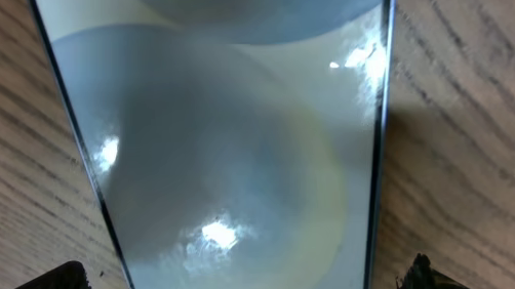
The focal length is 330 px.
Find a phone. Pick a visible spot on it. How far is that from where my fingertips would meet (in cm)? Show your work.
Where the fingertips would meet: pixel (248, 281), depth: about 9.5 cm
Phone: pixel (222, 72), depth: about 7.5 cm
Forward = object depth - fingertip depth = 7.5 - 9.5 = -2.0 cm
Right of the fingertips: about -0.6 cm
Down from the fingertips: about -5.4 cm
Total distance = sqrt(forward^2 + right^2 + down^2) = sqrt((-2.0)^2 + (-0.6)^2 + (-5.4)^2) = 5.8 cm
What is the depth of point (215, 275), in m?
0.10
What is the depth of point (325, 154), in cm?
8.2
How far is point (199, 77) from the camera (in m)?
0.07
